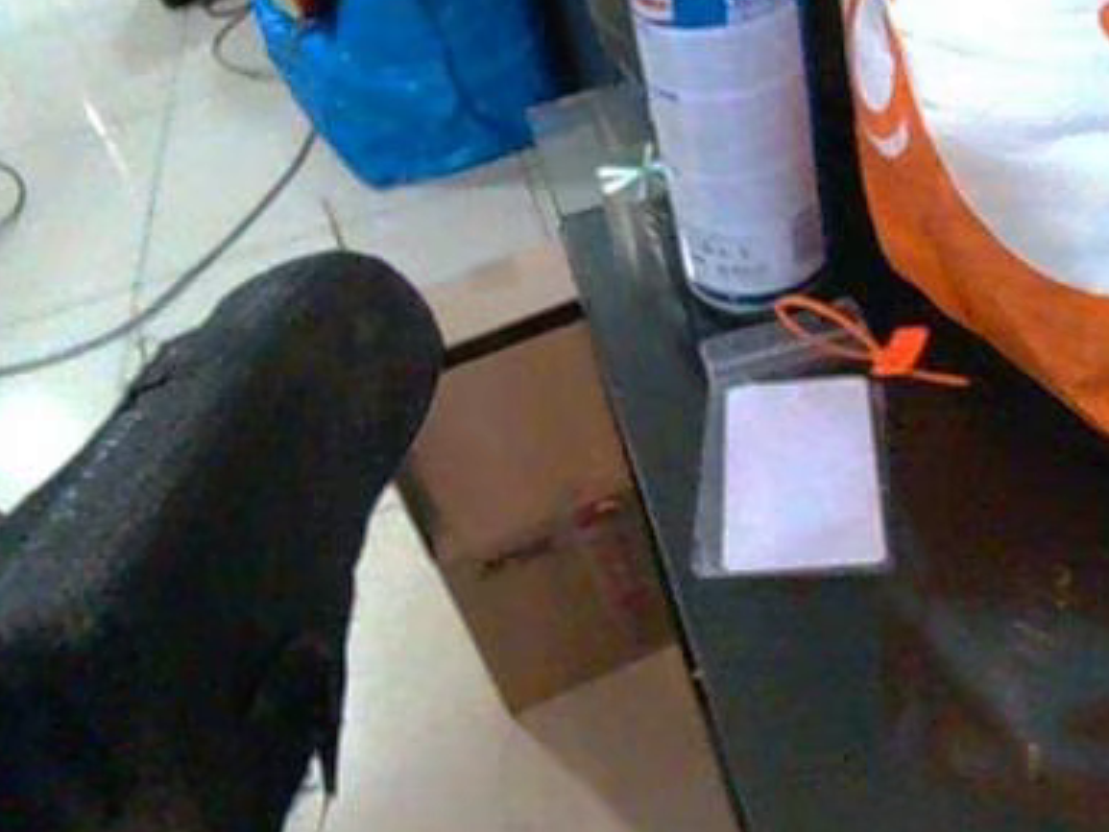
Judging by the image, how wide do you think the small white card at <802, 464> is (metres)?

0.050m.

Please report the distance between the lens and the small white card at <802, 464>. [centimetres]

38.8cm.

